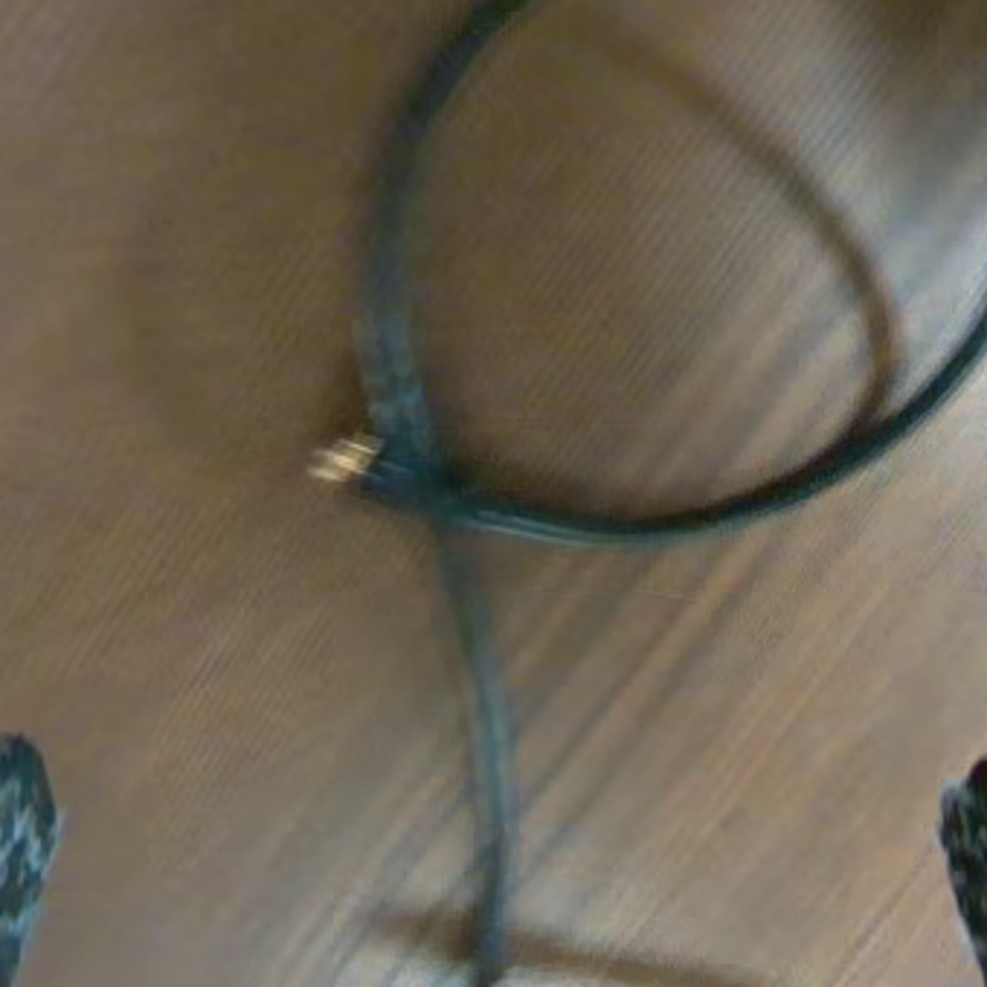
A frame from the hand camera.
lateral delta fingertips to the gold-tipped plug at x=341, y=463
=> left 3.6 centimeters
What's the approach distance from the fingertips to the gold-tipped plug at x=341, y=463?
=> 10.0 centimeters
